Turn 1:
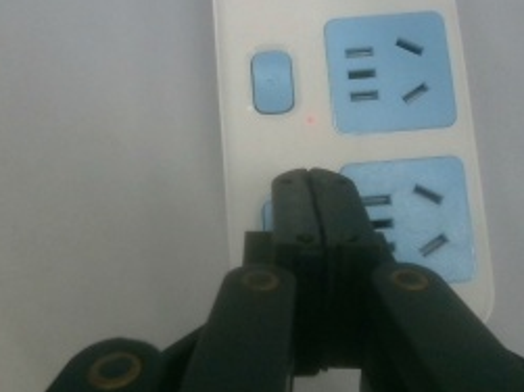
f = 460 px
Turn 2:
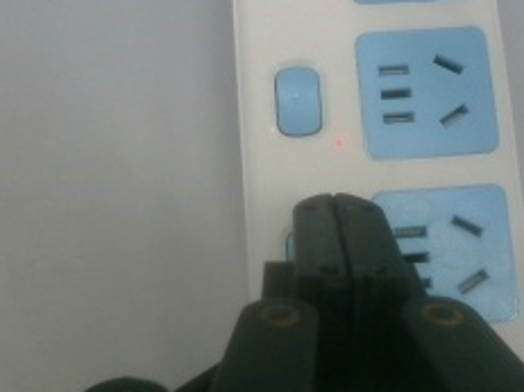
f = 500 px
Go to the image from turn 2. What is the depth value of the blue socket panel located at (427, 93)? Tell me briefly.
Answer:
Close to 12.9cm.
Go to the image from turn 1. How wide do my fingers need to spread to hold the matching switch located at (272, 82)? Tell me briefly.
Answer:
About 1.1cm.
